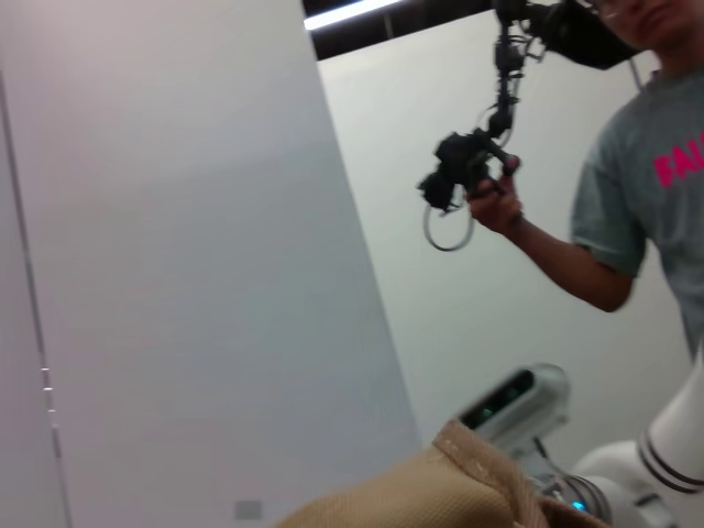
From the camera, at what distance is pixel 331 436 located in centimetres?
75.7

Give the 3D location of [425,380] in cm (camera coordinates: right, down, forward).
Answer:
(22.8, 31.9, 190.4)

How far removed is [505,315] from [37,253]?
1.409 metres

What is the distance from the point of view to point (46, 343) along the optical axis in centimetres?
79.7

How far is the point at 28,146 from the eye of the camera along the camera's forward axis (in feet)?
2.841

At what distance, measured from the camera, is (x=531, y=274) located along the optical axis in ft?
6.513

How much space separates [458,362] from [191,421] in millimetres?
1250

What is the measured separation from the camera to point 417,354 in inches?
75.77

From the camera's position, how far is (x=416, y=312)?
1.963 m

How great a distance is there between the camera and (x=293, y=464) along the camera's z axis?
2.459 feet

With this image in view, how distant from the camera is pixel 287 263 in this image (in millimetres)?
814

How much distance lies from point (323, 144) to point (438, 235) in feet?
3.996

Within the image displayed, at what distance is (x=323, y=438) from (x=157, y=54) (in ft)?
1.789

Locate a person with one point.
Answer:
(650, 209)

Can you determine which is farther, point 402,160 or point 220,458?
point 402,160

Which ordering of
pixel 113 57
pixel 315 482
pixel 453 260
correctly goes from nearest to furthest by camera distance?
pixel 315 482 → pixel 113 57 → pixel 453 260

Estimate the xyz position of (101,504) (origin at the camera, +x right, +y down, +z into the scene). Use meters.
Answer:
(-0.268, 0.261, 0.745)

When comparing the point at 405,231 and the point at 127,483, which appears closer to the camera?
the point at 127,483
